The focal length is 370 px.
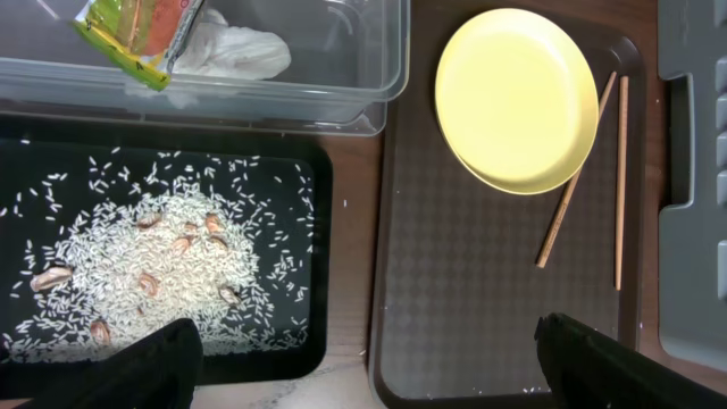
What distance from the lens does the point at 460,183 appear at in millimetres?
367

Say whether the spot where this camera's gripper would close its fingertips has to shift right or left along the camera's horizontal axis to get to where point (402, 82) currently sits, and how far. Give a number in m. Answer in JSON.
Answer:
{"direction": "right", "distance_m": 0.025}

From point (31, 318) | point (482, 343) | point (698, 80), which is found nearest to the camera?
point (31, 318)

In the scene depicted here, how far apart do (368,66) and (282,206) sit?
145 millimetres

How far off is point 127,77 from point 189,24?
4.8cm

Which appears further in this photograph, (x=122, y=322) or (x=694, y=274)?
(x=694, y=274)

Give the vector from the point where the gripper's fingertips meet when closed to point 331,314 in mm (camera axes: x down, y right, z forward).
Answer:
(64, -30, 235)

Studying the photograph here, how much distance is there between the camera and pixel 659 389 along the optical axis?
0.188ft

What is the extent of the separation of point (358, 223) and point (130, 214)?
18.8 cm

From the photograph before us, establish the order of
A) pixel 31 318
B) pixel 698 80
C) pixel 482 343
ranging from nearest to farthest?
1. pixel 31 318
2. pixel 482 343
3. pixel 698 80

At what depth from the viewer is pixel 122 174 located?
0.292 m

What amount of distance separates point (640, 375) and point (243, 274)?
29.4cm

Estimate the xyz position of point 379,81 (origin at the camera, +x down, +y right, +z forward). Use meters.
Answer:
(-0.088, 0.010, 0.263)

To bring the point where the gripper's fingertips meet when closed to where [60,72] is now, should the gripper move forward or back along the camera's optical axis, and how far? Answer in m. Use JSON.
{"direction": "forward", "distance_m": 0.104}

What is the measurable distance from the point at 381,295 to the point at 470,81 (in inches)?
9.06

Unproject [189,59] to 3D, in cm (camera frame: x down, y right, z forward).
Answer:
(-10.9, -13.3, 27.5)

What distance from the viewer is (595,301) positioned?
0.399 meters

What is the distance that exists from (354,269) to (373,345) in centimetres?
7.1

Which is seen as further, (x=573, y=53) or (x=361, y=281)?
(x=573, y=53)

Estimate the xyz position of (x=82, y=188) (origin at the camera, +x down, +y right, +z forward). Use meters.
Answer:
(-0.013, -0.222, 0.285)

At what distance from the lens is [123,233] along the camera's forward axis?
11.44 inches

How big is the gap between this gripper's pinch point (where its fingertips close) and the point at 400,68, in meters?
0.197

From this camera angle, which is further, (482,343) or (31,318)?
(482,343)

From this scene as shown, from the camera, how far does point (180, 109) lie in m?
0.293

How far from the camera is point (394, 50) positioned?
9.97 inches

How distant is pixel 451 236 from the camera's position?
36.1 centimetres

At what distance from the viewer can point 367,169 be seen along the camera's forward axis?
0.345 meters
